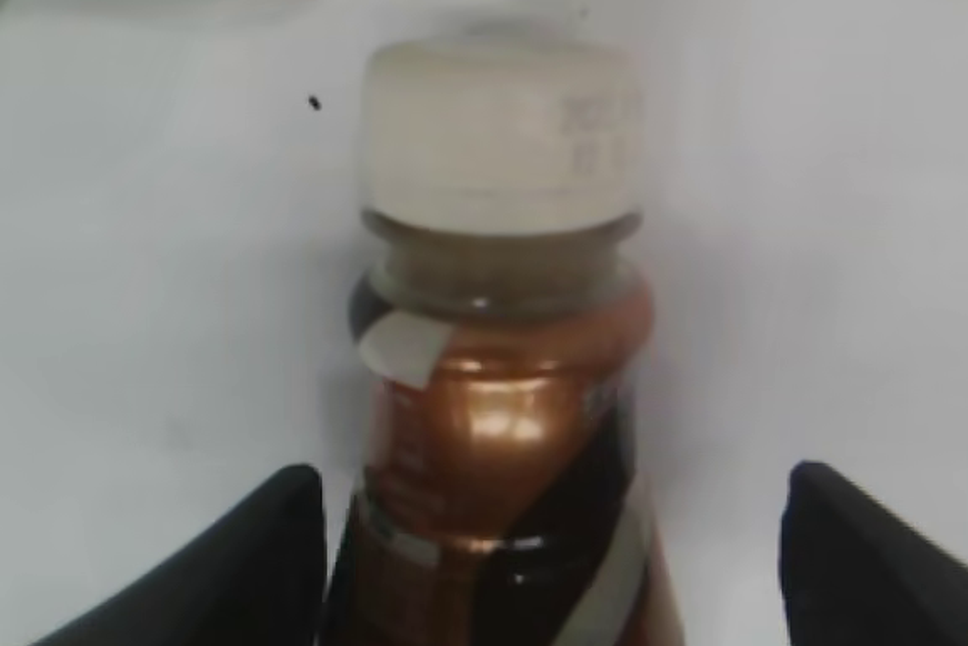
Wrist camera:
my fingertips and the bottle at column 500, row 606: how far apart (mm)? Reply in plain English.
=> Straight-line range from the fingertips to the bottle at column 500, row 606: 25 millimeters.
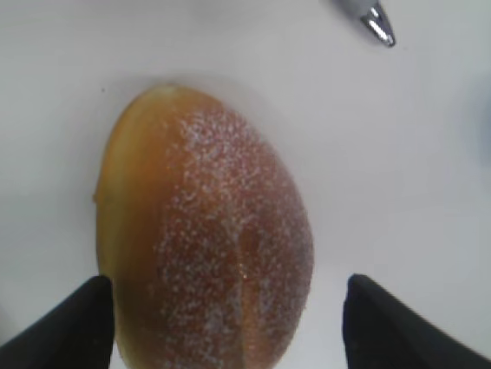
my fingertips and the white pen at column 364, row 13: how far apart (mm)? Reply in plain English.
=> Straight-line range from the fingertips to the white pen at column 364, row 13: 104 millimeters.
